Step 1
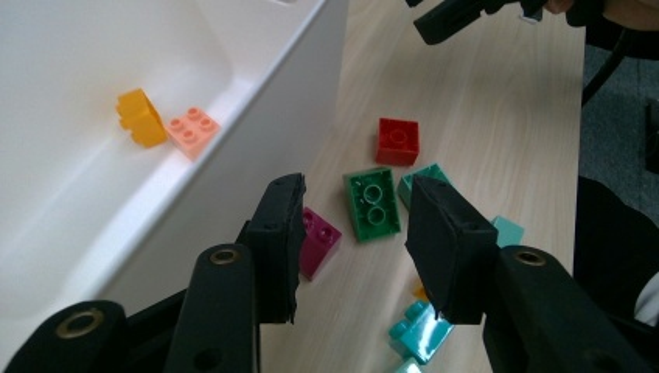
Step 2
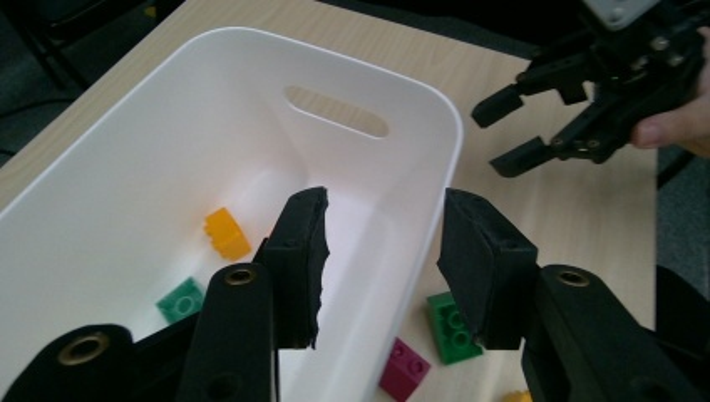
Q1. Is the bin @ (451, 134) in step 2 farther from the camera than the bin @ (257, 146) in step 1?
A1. yes

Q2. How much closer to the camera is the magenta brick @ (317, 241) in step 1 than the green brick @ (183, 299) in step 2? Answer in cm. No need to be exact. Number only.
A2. 5

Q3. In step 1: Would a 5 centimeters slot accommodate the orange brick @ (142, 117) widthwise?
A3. yes

